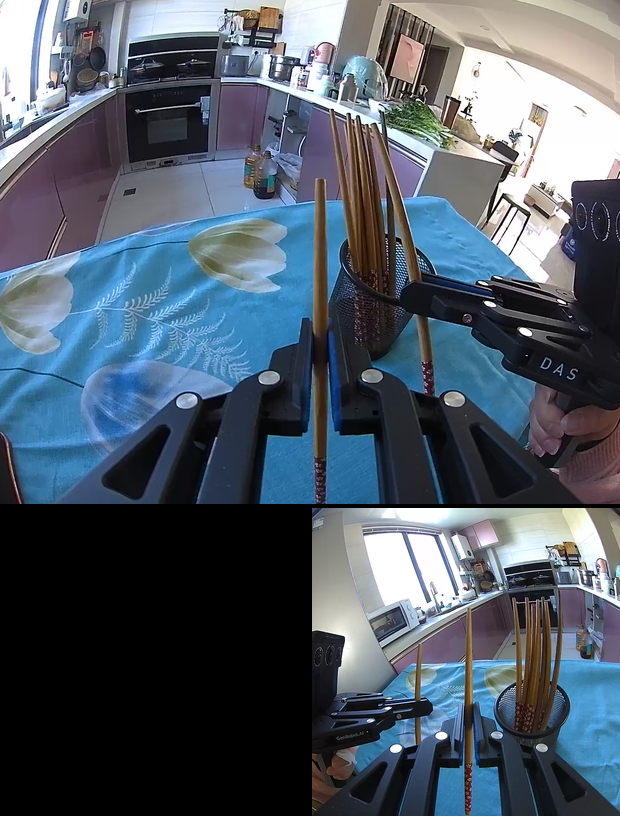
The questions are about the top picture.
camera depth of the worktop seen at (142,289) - 9.8 inches
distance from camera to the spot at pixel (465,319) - 4.5 inches
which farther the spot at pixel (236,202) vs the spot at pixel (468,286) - the spot at pixel (236,202)
